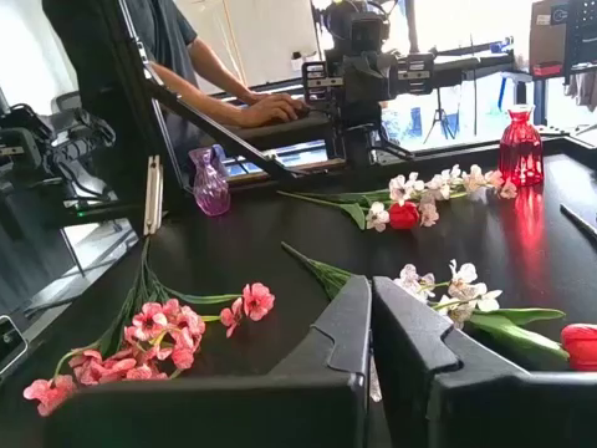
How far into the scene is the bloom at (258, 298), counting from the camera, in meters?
I'd estimate 0.382m.

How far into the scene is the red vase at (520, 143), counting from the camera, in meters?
I'd estimate 0.580m.

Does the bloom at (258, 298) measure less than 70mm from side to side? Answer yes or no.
Yes.

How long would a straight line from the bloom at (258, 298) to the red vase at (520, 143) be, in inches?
I get 17.1in.

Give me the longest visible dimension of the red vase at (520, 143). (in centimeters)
It comes to about 11.6cm.

